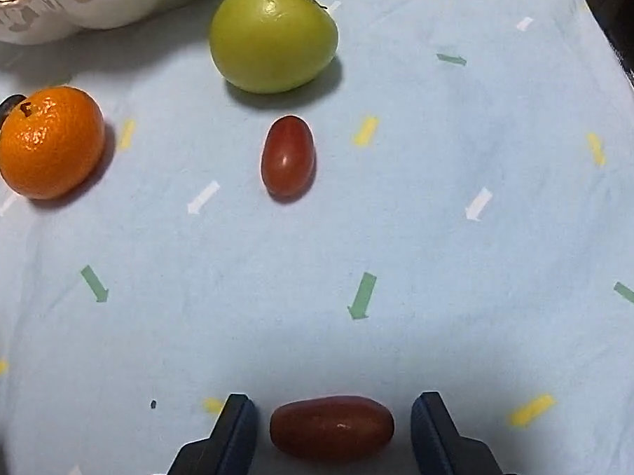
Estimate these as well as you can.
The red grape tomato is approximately 0.7 inches in width.
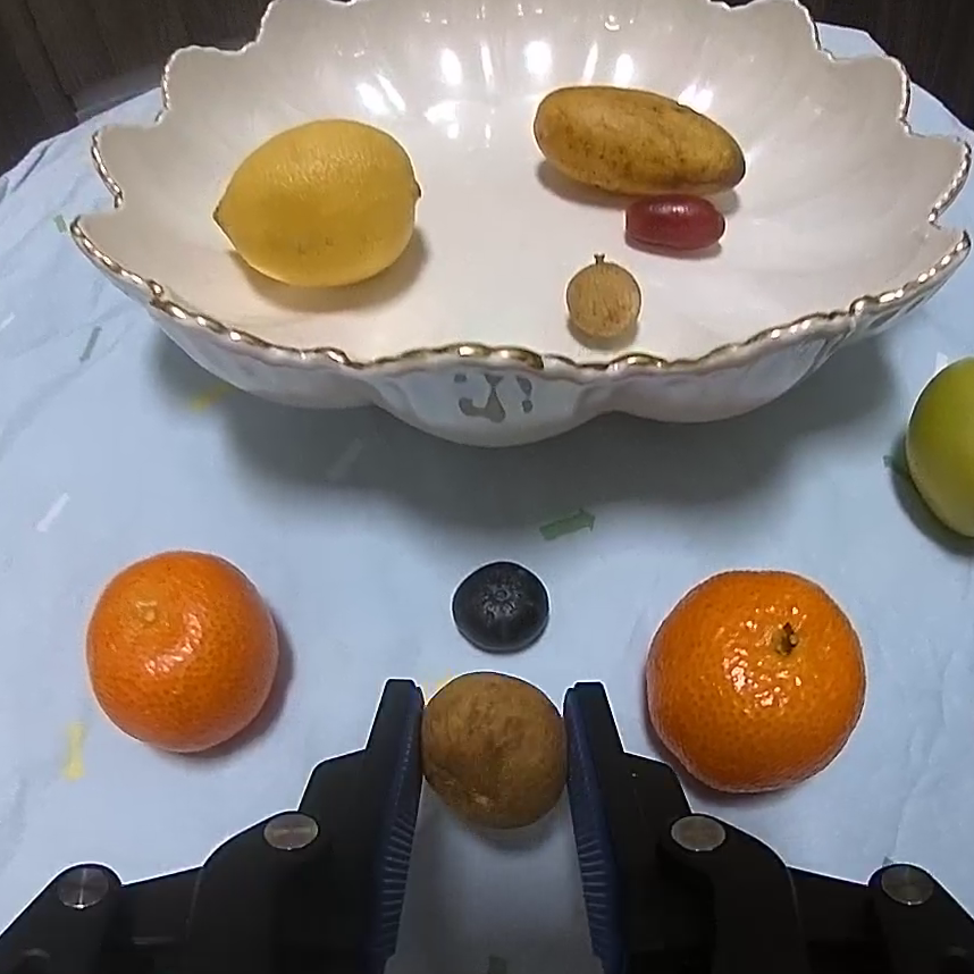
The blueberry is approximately 0.8 inches in width.
